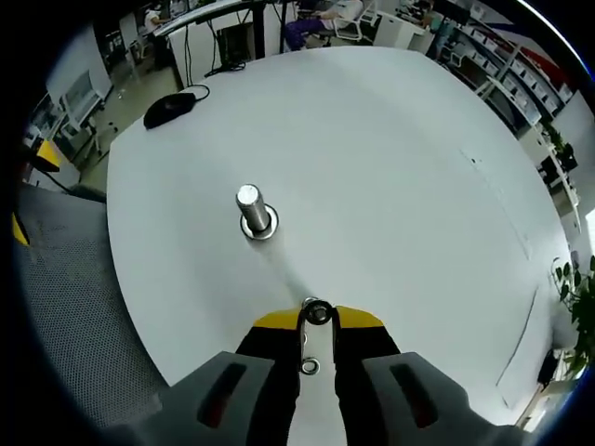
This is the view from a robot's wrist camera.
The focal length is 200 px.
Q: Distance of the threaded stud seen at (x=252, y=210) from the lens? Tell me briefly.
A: 13.8 cm, roughly.
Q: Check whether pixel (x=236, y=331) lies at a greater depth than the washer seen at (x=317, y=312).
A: Yes
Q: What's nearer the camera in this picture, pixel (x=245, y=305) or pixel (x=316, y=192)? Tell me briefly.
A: Looks like pixel (x=245, y=305).
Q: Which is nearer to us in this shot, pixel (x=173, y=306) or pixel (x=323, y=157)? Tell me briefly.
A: It looks like pixel (x=173, y=306) is nearer.
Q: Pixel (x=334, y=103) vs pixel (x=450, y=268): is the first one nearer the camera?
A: No
